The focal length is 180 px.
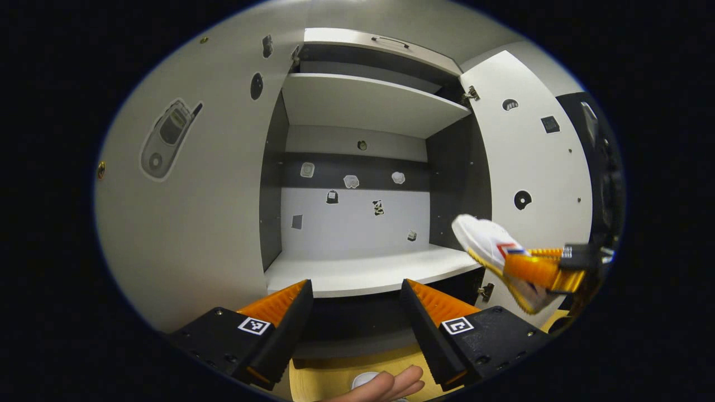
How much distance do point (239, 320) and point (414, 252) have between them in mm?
475

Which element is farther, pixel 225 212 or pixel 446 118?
pixel 446 118

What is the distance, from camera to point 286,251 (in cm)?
46.6

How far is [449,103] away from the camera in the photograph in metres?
0.334

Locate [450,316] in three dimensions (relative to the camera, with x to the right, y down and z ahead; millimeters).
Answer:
(57, 78, 78)

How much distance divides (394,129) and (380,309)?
61.7 centimetres

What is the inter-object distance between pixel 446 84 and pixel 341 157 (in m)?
0.456

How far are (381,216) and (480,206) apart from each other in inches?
11.45

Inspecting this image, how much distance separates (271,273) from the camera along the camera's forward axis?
0.932ft

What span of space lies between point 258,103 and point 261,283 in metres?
0.261

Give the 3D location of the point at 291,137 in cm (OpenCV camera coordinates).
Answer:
(-19.5, -22.8, 47.3)

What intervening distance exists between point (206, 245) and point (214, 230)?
0.060 feet

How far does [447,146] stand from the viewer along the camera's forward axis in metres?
0.468

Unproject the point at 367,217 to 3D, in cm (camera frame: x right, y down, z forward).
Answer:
(3.0, 4.4, 52.9)

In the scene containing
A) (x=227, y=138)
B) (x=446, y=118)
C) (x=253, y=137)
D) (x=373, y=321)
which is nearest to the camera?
(x=227, y=138)

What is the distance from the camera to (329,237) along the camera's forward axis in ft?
1.657

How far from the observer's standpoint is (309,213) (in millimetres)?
491

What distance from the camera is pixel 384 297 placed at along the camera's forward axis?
48.7 centimetres

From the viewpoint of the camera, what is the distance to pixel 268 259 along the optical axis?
0.321 meters

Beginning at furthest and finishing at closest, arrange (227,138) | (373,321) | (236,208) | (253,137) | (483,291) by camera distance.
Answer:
1. (373,321)
2. (483,291)
3. (253,137)
4. (236,208)
5. (227,138)

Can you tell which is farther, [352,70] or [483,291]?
[352,70]

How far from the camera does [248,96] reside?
0.408ft

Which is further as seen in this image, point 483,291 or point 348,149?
point 348,149
